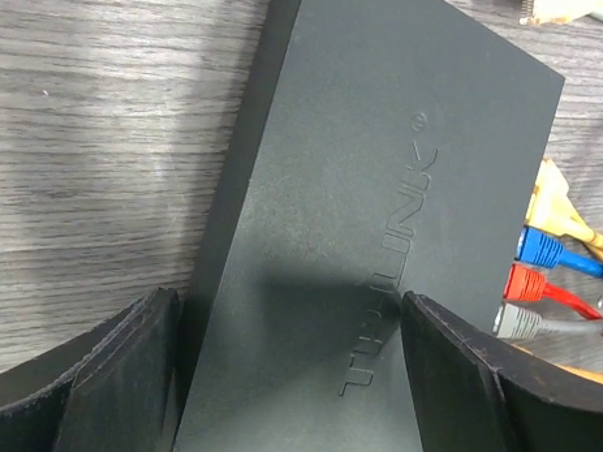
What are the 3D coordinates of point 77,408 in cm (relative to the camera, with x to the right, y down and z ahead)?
(-3.5, 2.9, 7.9)

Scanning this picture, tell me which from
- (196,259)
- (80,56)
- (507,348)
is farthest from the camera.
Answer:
(196,259)

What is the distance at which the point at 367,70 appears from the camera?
13.9cm

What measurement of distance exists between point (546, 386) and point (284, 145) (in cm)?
8.2

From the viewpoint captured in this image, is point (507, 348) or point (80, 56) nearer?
point (507, 348)

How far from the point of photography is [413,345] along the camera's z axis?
0.134 m

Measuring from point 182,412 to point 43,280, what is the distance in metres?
0.051

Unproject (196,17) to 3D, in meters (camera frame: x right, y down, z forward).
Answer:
(-0.029, -0.057, 0.142)

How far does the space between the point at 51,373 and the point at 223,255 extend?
0.054 meters

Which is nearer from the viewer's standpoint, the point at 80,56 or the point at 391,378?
the point at 80,56

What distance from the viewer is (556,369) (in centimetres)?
8.8

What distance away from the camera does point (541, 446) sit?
0.065 meters

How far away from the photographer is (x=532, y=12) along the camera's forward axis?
0.167 m

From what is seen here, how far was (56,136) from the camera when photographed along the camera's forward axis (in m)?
0.131

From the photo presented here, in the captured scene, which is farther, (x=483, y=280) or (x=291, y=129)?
(x=483, y=280)

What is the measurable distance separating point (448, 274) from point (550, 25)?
0.383 ft

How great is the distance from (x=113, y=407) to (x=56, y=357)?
1.4 centimetres

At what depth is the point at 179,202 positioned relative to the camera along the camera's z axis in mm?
148

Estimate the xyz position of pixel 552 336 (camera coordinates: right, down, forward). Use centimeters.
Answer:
(11.9, 5.2, 23.9)

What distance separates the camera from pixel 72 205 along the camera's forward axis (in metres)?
0.135

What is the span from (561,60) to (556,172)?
0.177 ft

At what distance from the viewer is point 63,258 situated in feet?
0.449

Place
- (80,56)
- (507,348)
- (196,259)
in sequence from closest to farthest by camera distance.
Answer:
(507,348) < (80,56) < (196,259)
